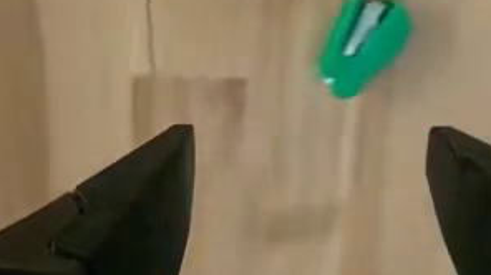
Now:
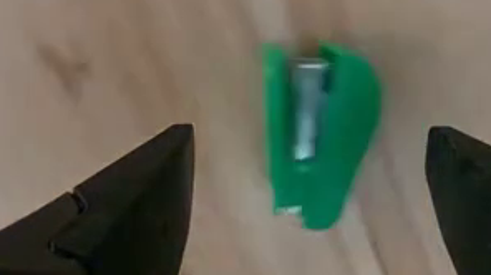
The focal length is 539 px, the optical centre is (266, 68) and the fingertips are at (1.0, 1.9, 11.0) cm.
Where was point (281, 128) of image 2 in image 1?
[342, 31]
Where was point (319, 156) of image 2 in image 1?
[357, 56]
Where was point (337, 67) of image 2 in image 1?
[391, 10]
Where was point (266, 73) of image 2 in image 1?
out of view
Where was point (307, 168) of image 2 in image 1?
[347, 60]
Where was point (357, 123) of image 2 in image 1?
[388, 46]
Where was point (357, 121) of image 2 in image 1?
[388, 45]
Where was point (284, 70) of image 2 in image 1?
[360, 1]
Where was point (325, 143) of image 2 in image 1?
[365, 50]
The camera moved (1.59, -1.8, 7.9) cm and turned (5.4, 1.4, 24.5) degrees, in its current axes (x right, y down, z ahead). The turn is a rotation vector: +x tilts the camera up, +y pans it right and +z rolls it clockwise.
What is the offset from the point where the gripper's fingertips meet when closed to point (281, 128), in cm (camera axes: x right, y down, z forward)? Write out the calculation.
Same point in image 1: (342, 31)
Lens distortion: small
Without the rotation = (342, 31) rotated by (-5.4, -1.4, -24.5) degrees = (317, 55)
Disparity in y = 55 - 128 = -73 px
Pixels from centre = 55 - 68 = -13 px
Depth = (focal length × move down - pixels from centre × move ahead) / disparity = (539 × (-1.8) - (-13) × 7.9) / (-73) = (-970.2 - (-102.7)) / (-73) = -867.5 / (-73) = 11.9 cm
Right of the camera = (x - centre x) × depth / focal length = (281 - 266) × 11.9 / 539 = 0.3 cm
Down from the camera = (y - centre y) × depth / focal length = (128 - 68) × 11.9 / 539 = 1.3 cm
From the fingertips = (right, down, depth) - fingertips = (0.3, 1.3, 11.9) - (1.0, 1.9, 11.0) = (-0.7, -0.6, 0.9) cm
Between the fingers? maybe
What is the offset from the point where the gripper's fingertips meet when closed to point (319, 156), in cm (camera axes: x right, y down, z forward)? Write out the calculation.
Same point in image 1: (357, 56)
Lens distortion: small
Without the rotation = (357, 56) rotated by (-5.4, -1.4, -24.5) degrees = (341, 72)
Disparity in y = 72 - 156 = -84 px
Pixels from centre = 72 - 68 = 4 px
Depth = (focal length × move down - pixels from centre × move ahead) / disparity = (539 × (-1.8) - 4 × 7.9) / (-84) = (-970.2 - 31.6) / (-84) = -1001.8 / (-84) = 11.9 cm
Right of the camera = (x - centre x) × depth / focal length = (319 - 266) × 11.9 / 539 = 1.2 cm
Down from the camera = (y - centre y) × depth / focal length = (156 - 68) × 11.9 / 539 = 1.9 cm
From the fingertips = (right, down, depth) - fingertips = (1.2, 1.9, 11.9) - (1.0, 1.9, 11.0) = (0.2, 0.0, 0.9) cm
Between the fingers? maybe
